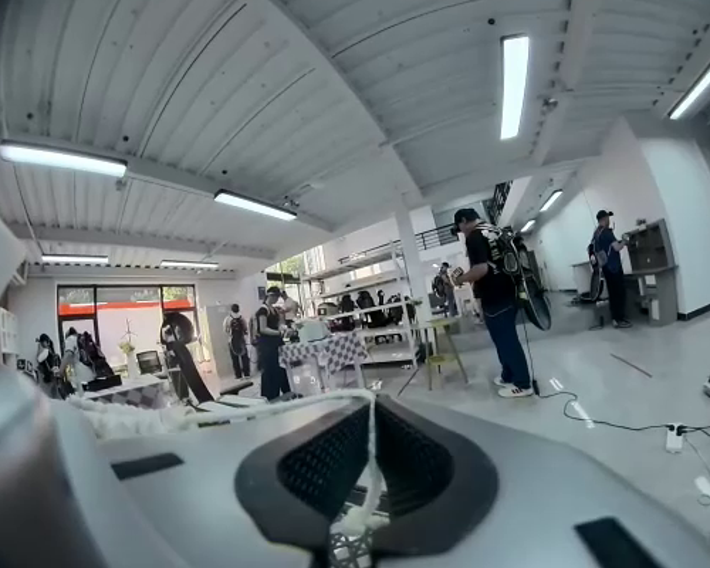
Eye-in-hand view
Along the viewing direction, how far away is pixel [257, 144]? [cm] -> 200.0 cm
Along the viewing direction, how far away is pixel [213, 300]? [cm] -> 496.3 cm
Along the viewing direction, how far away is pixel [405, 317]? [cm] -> 310.8 cm
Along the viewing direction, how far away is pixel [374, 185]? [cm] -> 324.7 cm
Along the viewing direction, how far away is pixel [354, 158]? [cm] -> 249.2 cm
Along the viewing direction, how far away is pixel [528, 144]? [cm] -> 229.7 cm
